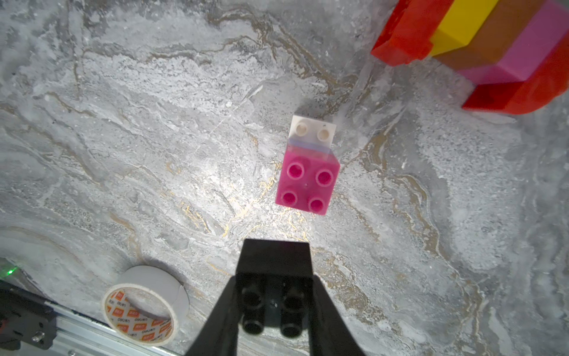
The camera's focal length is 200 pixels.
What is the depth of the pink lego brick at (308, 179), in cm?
11.5
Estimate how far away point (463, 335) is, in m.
0.210
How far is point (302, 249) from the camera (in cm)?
9.6
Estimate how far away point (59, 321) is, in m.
0.272
